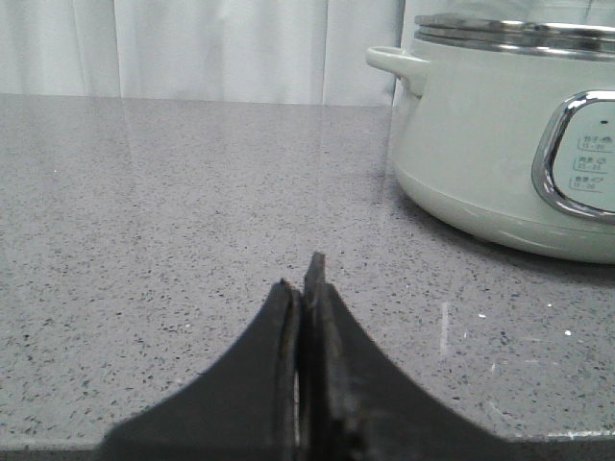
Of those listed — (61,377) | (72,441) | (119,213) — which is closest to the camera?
(72,441)

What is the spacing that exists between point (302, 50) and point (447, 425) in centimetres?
72.5

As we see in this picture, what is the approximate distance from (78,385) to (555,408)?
204 mm

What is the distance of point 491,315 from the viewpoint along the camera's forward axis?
261mm

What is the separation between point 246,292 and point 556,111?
20.2 centimetres

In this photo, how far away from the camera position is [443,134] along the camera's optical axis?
1.046 feet

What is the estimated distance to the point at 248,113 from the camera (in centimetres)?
69.1

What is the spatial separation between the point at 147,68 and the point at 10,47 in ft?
0.658

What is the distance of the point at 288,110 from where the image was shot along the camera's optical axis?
0.721 metres

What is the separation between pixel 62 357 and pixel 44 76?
0.653 meters

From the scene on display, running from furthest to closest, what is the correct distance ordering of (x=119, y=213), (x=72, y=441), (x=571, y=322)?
(x=119, y=213), (x=571, y=322), (x=72, y=441)

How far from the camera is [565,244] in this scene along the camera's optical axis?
0.290 m

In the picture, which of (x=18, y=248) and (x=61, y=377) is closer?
(x=61, y=377)

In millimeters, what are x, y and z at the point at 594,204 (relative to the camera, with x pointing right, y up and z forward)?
(160, 3, 266)

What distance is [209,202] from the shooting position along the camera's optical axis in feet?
1.280

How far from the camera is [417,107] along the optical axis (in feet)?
1.124

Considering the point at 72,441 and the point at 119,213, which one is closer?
the point at 72,441

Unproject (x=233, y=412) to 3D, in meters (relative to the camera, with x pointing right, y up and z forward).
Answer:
(-0.010, -0.027, 0.063)

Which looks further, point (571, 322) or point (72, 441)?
point (571, 322)

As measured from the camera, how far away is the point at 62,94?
29.47 inches

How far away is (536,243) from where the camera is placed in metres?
0.297

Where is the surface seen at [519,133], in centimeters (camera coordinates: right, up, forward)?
(12.4, 4.4, 27.9)

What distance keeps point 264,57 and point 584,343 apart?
61.8 centimetres
